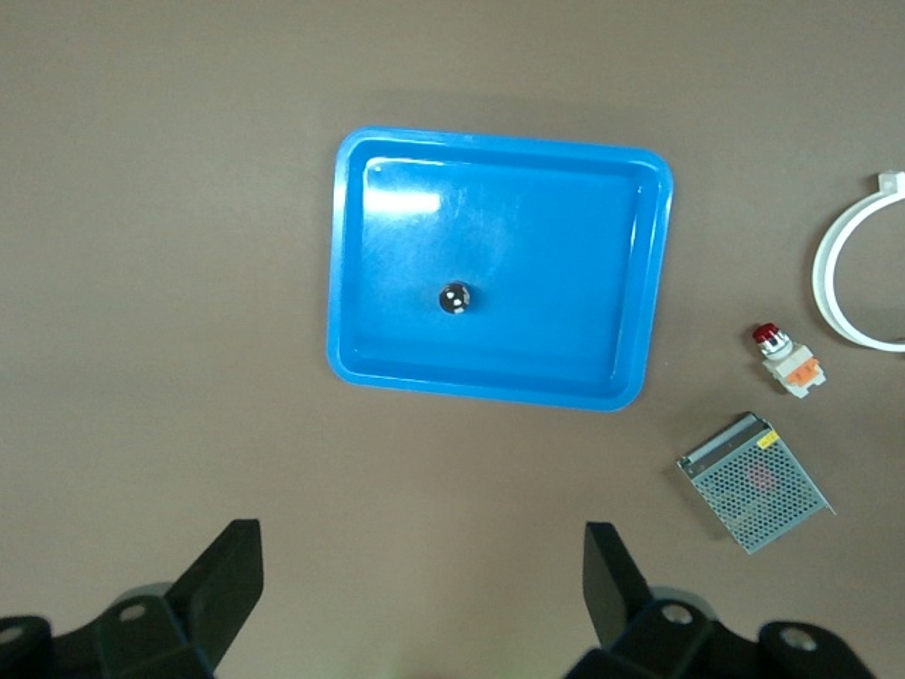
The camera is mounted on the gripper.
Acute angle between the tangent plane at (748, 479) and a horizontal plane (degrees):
1
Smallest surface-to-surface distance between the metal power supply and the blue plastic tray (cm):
9.3
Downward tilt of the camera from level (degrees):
79
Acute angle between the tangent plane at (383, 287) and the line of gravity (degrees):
90
